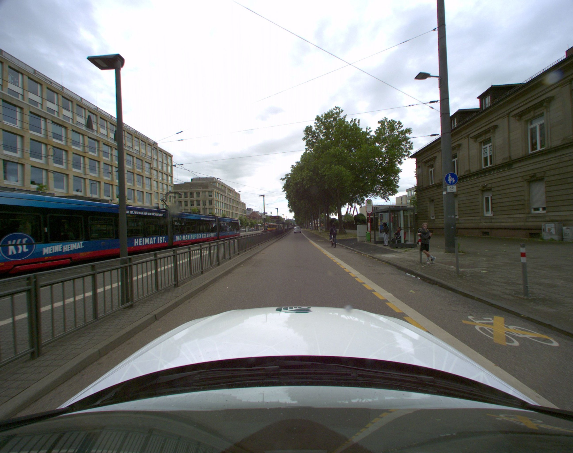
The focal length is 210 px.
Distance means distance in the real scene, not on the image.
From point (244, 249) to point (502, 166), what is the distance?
19.1 meters

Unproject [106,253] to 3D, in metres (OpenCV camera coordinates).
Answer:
(-10.49, 1.61, 12.19)

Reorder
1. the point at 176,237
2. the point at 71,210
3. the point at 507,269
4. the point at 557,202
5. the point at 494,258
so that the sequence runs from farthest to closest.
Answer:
the point at 176,237 → the point at 557,202 → the point at 71,210 → the point at 494,258 → the point at 507,269

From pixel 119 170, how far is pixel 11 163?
1617 inches

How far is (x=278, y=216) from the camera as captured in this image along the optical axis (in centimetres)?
3862

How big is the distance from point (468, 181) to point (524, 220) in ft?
18.6

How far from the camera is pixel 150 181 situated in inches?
2104

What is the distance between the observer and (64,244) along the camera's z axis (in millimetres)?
9994

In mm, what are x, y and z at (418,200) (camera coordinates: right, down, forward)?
(15878, -3074, 26552)

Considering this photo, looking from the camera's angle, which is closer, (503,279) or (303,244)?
(503,279)

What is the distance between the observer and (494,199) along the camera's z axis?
641 inches

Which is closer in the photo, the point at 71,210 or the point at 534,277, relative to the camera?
the point at 534,277

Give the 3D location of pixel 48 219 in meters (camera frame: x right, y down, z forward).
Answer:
(-10.66, -0.27, 9.45)

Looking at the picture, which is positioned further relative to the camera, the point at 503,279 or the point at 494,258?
the point at 494,258

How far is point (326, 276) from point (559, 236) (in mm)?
15042

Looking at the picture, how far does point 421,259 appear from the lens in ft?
26.8

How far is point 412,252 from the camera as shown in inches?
440

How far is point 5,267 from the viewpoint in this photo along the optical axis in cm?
796

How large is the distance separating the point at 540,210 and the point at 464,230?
232 inches

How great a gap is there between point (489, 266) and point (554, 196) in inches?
421

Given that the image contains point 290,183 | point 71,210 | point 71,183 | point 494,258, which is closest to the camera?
point 494,258

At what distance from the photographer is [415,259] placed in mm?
8992

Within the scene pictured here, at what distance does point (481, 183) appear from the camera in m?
17.4
